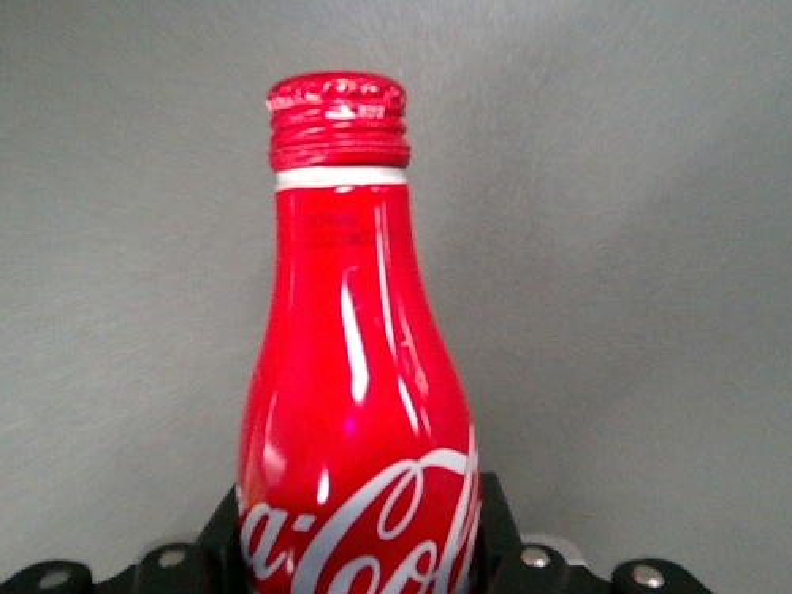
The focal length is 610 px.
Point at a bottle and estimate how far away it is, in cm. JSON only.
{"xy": [358, 496], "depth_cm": 10.5}
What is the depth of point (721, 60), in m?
0.196
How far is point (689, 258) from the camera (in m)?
0.202
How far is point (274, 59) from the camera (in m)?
0.192
